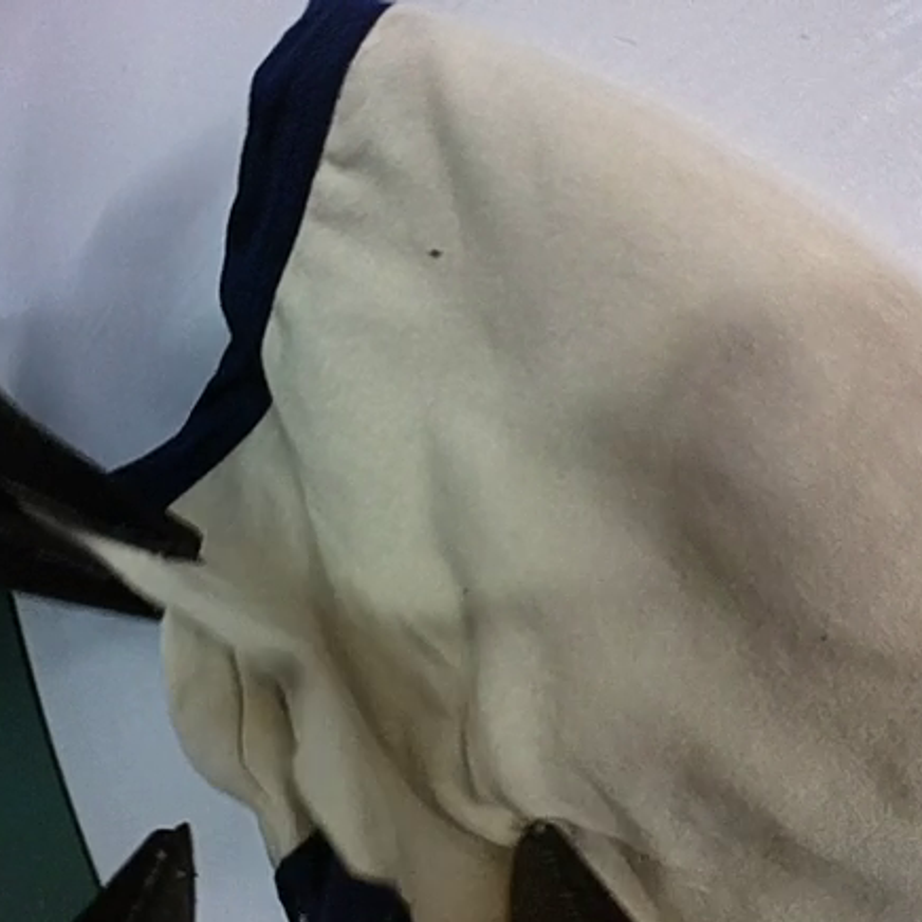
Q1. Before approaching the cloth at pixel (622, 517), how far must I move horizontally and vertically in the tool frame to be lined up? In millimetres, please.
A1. right 31 mm, up 52 mm

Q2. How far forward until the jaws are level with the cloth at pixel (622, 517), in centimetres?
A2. 0.8 cm

